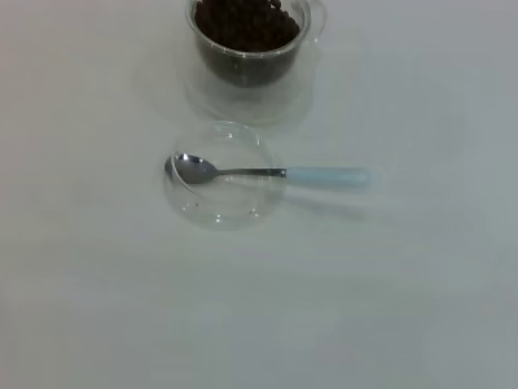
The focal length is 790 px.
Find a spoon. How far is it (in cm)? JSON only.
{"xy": [193, 169], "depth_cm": 56.4}
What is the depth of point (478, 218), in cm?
58.0
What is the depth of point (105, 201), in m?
0.55
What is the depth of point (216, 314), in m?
0.52
